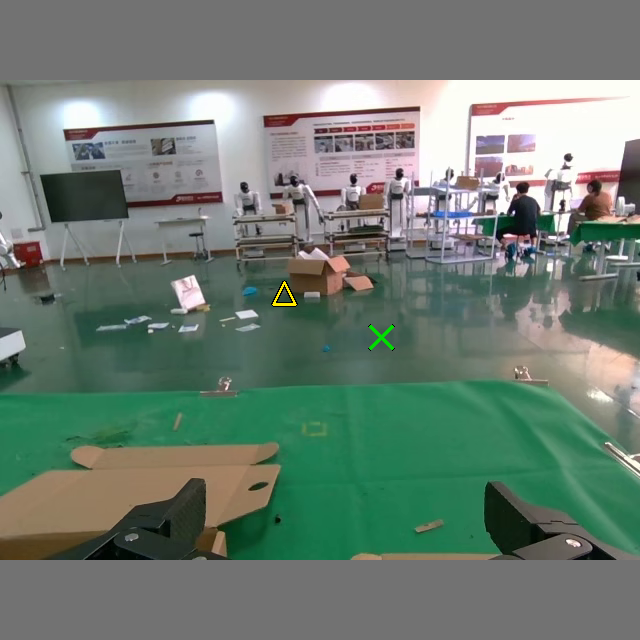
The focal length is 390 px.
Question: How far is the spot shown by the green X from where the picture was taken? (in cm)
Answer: 343 cm

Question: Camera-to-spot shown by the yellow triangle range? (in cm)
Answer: 484 cm

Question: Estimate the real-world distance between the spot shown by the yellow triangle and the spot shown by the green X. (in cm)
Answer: 179 cm

